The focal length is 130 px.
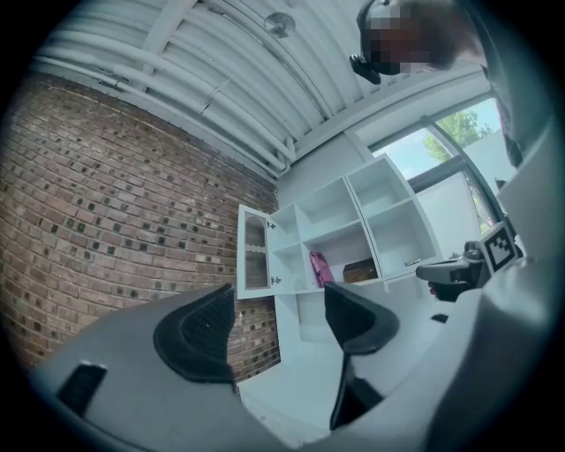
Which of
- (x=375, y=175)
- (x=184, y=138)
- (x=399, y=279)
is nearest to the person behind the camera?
(x=399, y=279)

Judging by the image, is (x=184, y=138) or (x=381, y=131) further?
(x=381, y=131)

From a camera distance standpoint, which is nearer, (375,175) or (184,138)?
(375,175)

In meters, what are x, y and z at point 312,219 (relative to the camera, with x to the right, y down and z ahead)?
(0.277, -0.023, 1.145)

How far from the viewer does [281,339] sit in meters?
0.749

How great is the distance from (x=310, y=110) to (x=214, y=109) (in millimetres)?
995

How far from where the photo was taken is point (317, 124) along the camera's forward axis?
1.354 m

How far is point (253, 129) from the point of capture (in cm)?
100.6

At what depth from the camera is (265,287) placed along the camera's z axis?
2.808ft

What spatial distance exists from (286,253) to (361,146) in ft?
4.020

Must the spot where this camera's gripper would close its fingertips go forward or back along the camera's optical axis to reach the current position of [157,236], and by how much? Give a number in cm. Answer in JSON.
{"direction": "forward", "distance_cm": 45.8}

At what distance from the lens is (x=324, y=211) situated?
1.085 m

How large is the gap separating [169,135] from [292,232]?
1.357 metres

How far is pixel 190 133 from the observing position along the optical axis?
931 mm

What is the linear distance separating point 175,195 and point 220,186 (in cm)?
38.1

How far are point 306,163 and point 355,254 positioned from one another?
3.840 feet

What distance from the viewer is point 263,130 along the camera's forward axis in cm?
101.9

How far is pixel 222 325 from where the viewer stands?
6.4 cm

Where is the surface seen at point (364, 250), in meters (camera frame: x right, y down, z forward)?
(0.558, 0.189, 0.790)

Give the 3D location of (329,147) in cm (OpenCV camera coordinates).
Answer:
(55.9, -84.1, 134.4)

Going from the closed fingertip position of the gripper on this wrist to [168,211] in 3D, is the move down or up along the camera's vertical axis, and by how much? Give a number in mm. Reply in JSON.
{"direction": "up", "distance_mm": 116}

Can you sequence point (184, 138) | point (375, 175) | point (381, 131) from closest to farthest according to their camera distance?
point (375, 175) < point (184, 138) < point (381, 131)

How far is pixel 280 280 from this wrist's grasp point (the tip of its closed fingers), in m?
0.938

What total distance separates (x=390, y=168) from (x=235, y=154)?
138.7 centimetres

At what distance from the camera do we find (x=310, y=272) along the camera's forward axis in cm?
80.7

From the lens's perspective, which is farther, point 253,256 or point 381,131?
point 381,131

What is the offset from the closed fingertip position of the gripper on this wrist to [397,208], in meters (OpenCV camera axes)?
(0.612, -0.123, 0.458)
